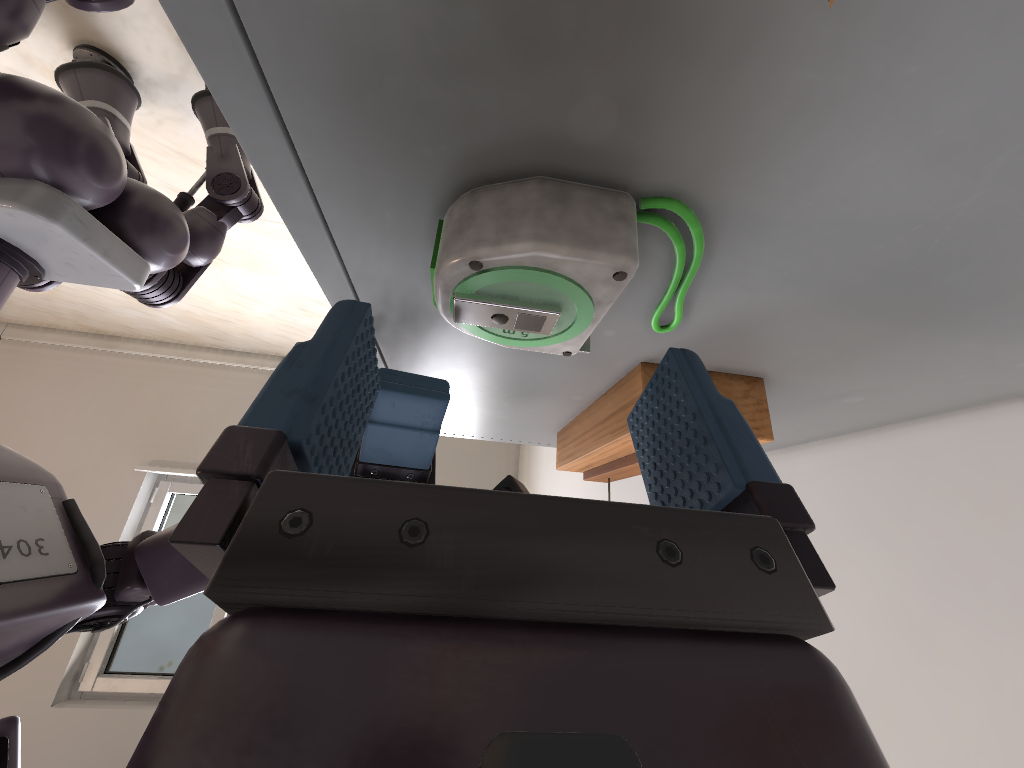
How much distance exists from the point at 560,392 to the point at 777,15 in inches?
10.03

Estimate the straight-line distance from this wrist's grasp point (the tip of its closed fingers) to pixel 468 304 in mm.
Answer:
29

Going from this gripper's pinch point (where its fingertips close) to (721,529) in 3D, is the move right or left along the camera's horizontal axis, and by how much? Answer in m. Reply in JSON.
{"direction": "right", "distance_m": 0.037}

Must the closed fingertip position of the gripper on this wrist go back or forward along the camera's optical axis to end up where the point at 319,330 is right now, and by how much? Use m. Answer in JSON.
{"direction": "back", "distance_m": 0.032}

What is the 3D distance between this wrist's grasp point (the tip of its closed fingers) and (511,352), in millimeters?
124

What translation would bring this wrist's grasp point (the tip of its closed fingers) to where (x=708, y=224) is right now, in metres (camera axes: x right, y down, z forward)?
(0.071, -0.054, 0.008)

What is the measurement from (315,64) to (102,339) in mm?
3301

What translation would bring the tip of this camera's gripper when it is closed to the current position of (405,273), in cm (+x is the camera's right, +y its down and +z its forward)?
(-5.3, -4.8, 5.0)

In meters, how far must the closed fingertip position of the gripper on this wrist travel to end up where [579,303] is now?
0.03

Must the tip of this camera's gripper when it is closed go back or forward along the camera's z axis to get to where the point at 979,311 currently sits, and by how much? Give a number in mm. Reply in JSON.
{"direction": "forward", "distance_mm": 44}

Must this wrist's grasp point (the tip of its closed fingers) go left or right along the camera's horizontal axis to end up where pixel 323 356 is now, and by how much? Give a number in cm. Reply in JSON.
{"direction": "left", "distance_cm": 4.8}

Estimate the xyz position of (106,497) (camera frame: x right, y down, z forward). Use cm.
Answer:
(-220.0, 61.6, 203.9)

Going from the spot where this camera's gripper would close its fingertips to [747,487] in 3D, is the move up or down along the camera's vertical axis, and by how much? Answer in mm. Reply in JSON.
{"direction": "down", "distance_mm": 29}

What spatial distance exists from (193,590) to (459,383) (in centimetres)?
57.2

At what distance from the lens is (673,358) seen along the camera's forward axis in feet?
0.40

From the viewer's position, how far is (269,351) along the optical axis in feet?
7.76

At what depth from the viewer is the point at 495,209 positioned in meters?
0.12

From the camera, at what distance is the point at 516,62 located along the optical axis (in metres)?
0.10

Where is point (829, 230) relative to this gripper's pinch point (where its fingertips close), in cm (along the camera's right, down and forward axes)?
(11.4, -5.1, 0.6)

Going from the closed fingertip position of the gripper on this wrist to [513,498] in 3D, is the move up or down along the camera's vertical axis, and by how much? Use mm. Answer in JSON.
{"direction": "down", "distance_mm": 26}
